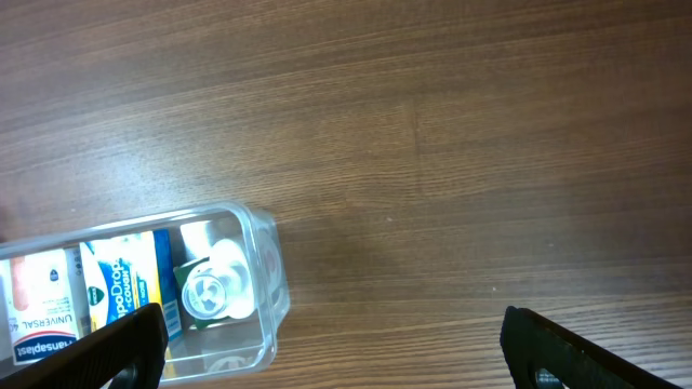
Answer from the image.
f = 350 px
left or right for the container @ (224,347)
The container @ (224,347)? left.
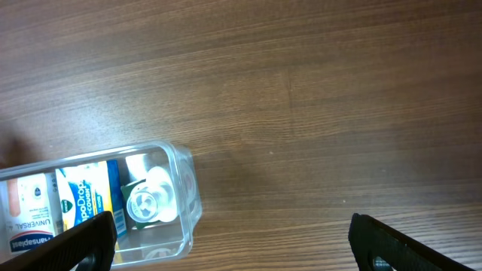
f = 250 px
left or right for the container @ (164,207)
The container @ (164,207)? left.
